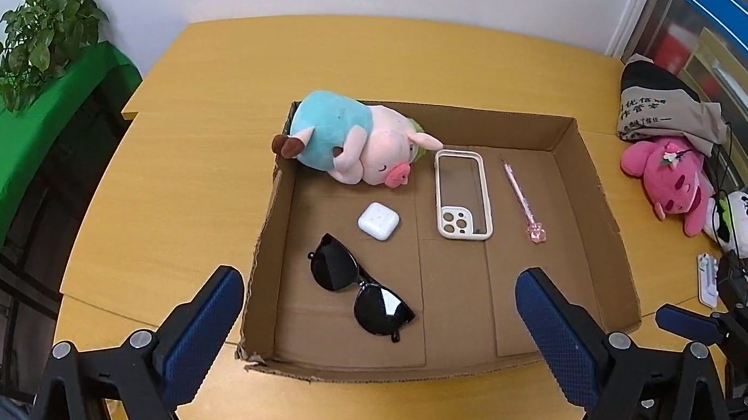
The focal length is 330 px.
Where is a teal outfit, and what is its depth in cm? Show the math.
Pixel: (326, 111)
Endpoints: (316, 168), (342, 95)
Apparent span = sqrt((342 - 316)**2 + (168 - 95)**2) = 77 px
Actual span ~ 9.6 cm
Depth = focal length * actual span / apparent span = 330 * 9.6 / 77 = 41.1 cm
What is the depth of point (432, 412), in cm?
28.7
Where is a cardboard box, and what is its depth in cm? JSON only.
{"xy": [299, 329], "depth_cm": 33.1}
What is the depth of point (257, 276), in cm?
30.3
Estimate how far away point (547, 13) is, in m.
0.78
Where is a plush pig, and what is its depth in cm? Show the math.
Pixel: (337, 135)
Endpoints: (294, 114), (410, 164)
Apparent span = sqrt((410 - 294)**2 + (164 - 114)**2) = 126 px
Actual span ~ 15.7 cm
Depth = focal length * actual span / apparent span = 330 * 15.7 / 126 = 41.1 cm
